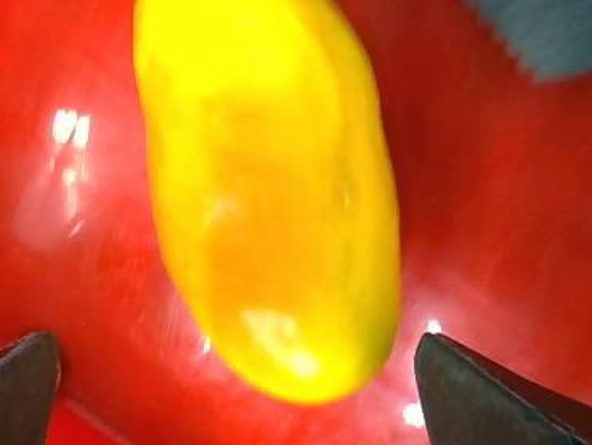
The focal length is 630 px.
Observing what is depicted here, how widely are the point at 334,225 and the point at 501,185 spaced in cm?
6.4

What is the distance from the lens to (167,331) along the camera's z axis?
220 mm

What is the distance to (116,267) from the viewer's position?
21.9 centimetres

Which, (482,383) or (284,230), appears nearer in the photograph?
(482,383)

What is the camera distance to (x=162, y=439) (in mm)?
233

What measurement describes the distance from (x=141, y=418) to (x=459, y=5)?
0.177 m

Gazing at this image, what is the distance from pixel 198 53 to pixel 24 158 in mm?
107

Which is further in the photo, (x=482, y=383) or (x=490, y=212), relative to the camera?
(x=490, y=212)

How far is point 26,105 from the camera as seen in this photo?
8.34 inches

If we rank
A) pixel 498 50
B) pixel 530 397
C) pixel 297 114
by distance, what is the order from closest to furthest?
pixel 530 397 → pixel 297 114 → pixel 498 50

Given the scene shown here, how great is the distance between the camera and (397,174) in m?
0.186

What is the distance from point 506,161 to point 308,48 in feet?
0.233

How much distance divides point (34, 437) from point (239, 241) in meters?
0.061

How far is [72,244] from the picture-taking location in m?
0.222

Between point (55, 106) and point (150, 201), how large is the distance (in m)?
0.046

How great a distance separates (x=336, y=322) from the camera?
5.67 inches

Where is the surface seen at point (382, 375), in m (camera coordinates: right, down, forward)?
(0.028, 0.049, 0.203)

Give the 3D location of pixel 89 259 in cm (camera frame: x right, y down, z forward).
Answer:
(-7.5, 1.3, 22.1)

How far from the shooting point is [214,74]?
0.140m

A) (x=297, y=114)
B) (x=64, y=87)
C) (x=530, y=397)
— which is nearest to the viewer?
(x=530, y=397)

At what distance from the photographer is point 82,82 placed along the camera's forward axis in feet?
0.672

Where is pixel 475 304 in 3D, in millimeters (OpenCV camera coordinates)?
(53, 24, 190)

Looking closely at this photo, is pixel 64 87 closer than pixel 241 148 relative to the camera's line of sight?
No
